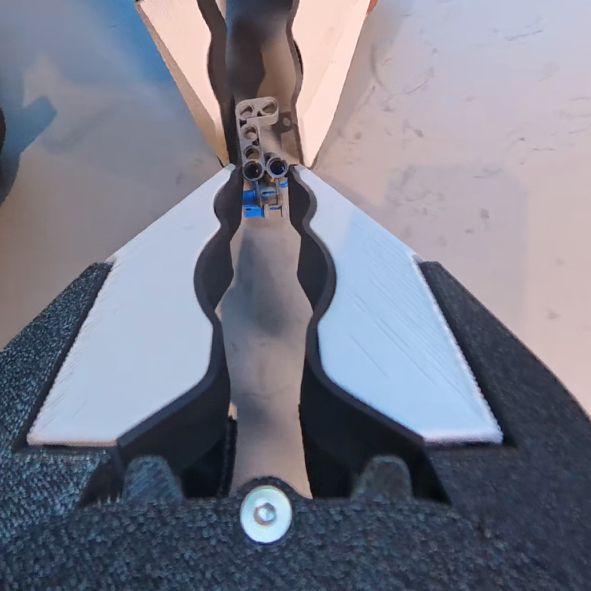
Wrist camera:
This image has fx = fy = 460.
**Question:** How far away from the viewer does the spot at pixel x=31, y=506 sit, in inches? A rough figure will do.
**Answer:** 2 inches

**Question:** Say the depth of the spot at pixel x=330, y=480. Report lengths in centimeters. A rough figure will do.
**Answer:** 17 centimeters

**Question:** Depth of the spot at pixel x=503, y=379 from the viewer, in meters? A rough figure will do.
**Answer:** 0.08 meters

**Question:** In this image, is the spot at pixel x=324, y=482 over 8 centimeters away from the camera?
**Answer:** Yep

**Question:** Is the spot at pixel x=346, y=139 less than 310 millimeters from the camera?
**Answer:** Yep

